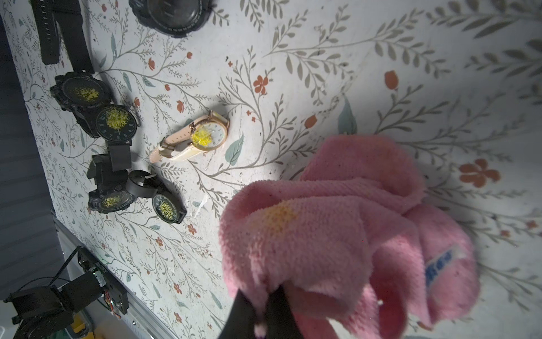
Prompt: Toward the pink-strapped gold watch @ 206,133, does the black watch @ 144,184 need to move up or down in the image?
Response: up

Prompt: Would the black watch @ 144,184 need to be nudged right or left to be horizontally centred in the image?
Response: right

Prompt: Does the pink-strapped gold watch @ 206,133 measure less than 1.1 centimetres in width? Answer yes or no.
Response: No.

